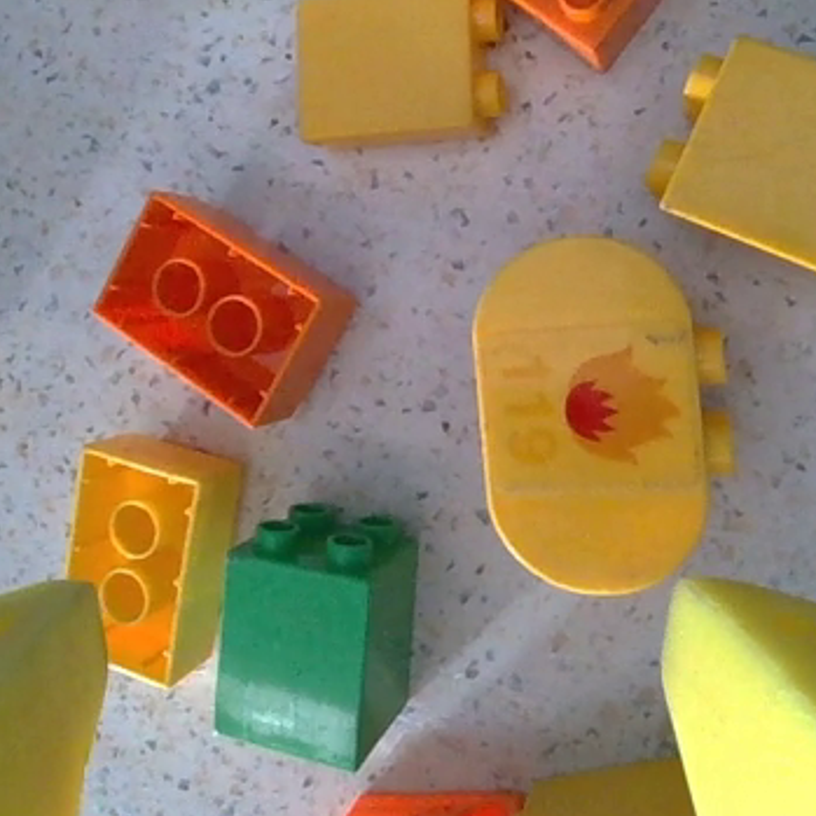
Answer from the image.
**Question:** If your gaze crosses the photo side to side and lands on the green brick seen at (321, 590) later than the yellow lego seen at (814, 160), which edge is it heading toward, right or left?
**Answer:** left

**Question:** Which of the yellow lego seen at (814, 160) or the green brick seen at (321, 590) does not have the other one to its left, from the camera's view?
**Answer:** the green brick

